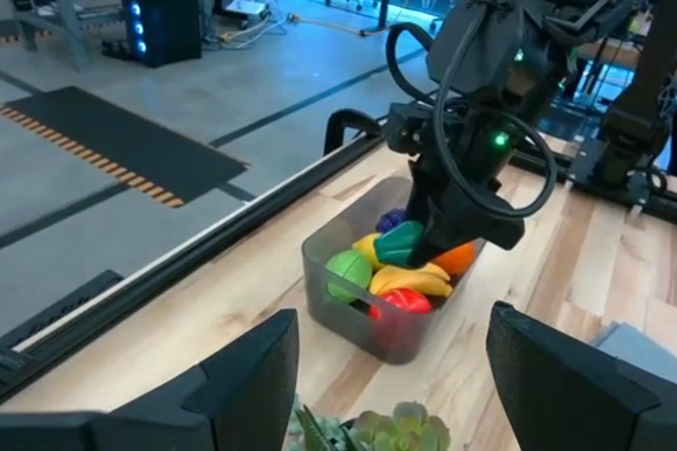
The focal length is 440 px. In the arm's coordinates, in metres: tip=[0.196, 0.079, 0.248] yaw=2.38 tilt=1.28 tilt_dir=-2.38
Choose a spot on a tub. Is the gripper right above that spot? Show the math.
Tub: at (378, 306)
Where the gripper would land: below the picture
Error right in the picture ~ 0.041 m
Error up in the picture ~ 0.194 m
Picture right, in the arm's axes = (cos(yaw), sin(yaw)) = (cos(2.38), sin(2.38)) = (-0.724, 0.690)
Picture up, in the arm's axes = (-sin(yaw), cos(yaw)) = (-0.690, -0.724)
Move = error right * picture right + error up * picture up = 0.041 * (-0.724, 0.690) + 0.194 * (-0.690, -0.724) = (-0.164, -0.112) m
Goal = tip + move = (0.196, 0.079) + (-0.164, -0.112) = (0.032, -0.033) m
Length of the move = sqrt((-0.164)**2 + (-0.112)**2) = 0.199 m
Lined up (within 0.02 m)? 0.199 >= 0.02, so no
